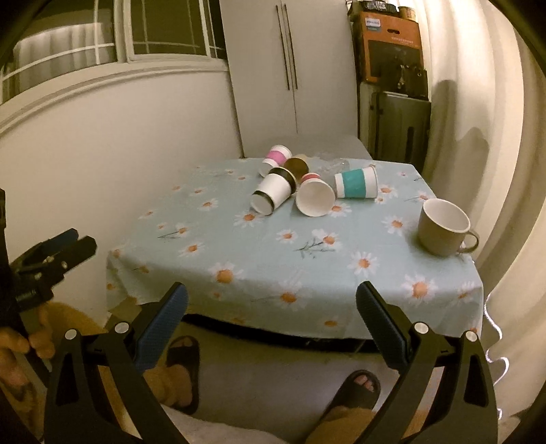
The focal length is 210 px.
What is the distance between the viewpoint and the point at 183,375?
465 millimetres

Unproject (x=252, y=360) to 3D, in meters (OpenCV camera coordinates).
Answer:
(-0.057, 0.416, 0.557)

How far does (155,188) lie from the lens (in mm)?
917

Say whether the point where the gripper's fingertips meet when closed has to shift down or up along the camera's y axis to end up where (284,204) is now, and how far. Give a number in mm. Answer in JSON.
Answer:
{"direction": "up", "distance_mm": 85}

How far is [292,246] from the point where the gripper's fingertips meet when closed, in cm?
22.6

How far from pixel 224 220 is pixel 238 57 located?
63.20 inches

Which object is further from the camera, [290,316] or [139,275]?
[139,275]

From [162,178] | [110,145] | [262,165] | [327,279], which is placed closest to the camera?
[327,279]

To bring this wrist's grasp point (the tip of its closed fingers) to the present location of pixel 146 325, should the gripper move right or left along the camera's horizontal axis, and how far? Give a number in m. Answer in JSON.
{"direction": "left", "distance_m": 0.051}

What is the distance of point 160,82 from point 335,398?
148.0 cm

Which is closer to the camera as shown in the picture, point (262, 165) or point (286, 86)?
point (262, 165)

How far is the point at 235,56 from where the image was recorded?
1276 millimetres

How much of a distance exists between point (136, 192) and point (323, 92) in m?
1.450

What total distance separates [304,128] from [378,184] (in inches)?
50.94

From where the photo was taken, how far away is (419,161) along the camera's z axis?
992 mm

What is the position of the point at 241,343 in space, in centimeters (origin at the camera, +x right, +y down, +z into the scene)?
(-9.3, 38.1, 60.4)

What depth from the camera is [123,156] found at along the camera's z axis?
0.692 meters

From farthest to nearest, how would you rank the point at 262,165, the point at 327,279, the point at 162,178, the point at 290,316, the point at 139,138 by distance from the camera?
the point at 162,178
the point at 139,138
the point at 262,165
the point at 290,316
the point at 327,279

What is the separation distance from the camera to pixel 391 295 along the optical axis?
0.824ft

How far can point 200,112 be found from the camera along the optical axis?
3.905 ft

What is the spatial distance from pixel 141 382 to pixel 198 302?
1.228 ft

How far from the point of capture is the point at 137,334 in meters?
0.062

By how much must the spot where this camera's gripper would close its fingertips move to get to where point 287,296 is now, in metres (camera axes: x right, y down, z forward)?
(0.024, 0.066, 0.169)

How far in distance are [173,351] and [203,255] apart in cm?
45.0

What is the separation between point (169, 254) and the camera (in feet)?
1.226

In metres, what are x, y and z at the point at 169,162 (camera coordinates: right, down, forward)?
(-0.541, -0.344, 0.998)

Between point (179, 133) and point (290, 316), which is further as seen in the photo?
point (179, 133)
